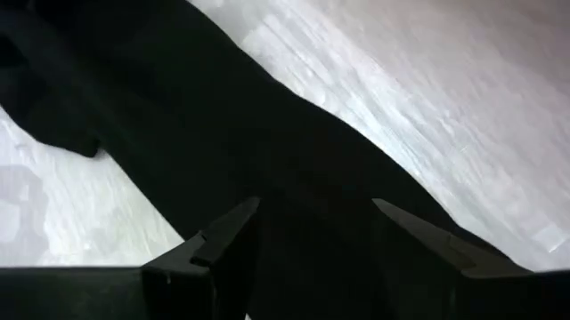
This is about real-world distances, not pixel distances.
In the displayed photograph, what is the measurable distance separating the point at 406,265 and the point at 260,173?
0.448 ft

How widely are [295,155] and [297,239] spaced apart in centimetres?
5.8

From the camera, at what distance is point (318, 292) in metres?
0.176

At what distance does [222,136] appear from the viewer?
0.215 m

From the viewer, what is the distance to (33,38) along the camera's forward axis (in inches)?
9.65

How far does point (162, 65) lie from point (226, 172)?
0.113 metres

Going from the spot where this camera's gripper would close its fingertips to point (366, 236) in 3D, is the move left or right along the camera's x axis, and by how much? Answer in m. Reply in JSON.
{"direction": "right", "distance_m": 0.040}

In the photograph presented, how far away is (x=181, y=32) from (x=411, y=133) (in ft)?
0.671

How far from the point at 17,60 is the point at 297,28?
0.247 meters

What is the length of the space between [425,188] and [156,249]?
200mm

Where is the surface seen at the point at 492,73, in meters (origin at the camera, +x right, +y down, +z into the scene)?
(0.141, -0.061, 0.195)

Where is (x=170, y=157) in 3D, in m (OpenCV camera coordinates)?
(-0.086, -0.003, 0.214)

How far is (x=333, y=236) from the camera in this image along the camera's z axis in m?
0.185

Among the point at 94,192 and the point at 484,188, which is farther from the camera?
the point at 94,192

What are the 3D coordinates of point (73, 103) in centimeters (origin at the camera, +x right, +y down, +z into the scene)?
(-18.0, -4.9, 24.0)

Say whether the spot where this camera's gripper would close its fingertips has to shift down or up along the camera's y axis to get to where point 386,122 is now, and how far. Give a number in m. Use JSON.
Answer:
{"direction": "up", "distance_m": 0.047}

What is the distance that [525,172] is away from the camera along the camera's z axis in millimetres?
177

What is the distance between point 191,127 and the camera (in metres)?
0.220

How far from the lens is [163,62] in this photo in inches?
9.47

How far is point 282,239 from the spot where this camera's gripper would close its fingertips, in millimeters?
84

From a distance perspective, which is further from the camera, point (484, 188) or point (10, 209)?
point (10, 209)

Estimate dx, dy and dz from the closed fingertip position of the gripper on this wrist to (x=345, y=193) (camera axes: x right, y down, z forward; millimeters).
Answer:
(28, 2, 82)

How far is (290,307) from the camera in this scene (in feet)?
0.581

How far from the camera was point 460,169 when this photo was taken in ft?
0.609

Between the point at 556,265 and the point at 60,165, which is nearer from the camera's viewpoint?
the point at 556,265
